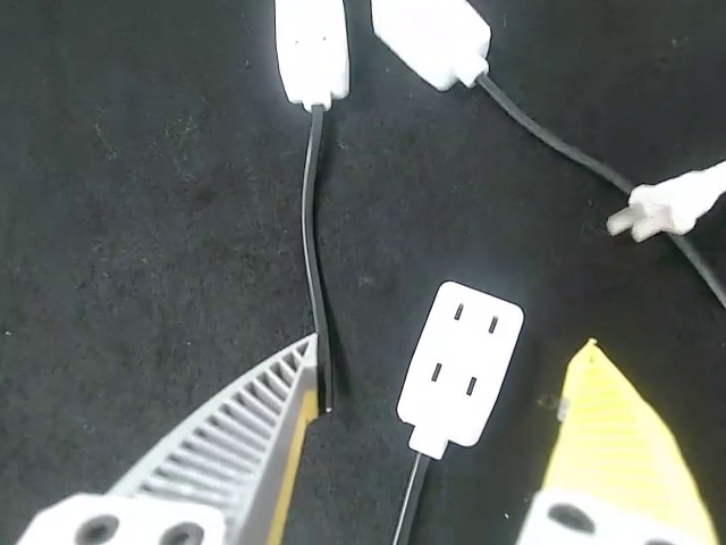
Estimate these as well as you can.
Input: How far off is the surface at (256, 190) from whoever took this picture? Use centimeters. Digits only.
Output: 21
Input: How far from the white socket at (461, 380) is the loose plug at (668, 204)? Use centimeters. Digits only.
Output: 9
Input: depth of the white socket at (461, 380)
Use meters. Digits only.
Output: 0.16
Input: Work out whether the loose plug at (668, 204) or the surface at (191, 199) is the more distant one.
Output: surface at (191, 199)
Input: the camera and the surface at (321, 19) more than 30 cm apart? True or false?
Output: False.
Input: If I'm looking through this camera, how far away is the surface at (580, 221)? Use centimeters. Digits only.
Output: 20
